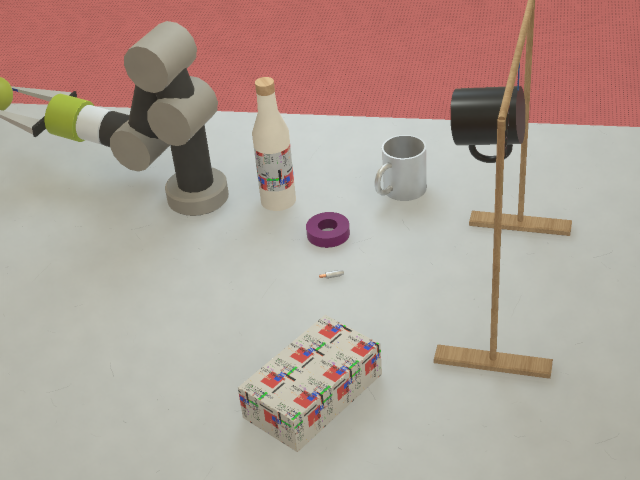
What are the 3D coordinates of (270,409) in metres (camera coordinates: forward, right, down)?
(1.389, -0.064, 0.218)

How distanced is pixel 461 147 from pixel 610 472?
749 mm

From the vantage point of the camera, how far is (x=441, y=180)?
1.85 m

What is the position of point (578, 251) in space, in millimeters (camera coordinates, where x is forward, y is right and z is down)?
(1678, 401, 18)

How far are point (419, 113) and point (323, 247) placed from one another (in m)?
1.73

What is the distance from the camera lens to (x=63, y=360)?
156.9 centimetres

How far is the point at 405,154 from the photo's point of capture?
1840 mm

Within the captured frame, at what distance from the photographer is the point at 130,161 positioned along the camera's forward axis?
1.83m

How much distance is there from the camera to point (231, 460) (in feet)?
4.59

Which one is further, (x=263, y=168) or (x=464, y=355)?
(x=263, y=168)

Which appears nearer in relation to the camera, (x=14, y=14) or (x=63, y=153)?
(x=63, y=153)

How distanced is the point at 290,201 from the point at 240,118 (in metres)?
0.31

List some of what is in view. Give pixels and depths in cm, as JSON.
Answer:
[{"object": "bottle", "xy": [272, 150], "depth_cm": 174.3}, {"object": "mug", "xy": [482, 118], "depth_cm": 143.2}]

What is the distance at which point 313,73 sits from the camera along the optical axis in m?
3.62

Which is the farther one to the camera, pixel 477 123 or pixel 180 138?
pixel 180 138

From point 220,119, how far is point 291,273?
0.49 m

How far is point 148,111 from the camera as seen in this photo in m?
1.73

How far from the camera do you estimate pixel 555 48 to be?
11.938 ft
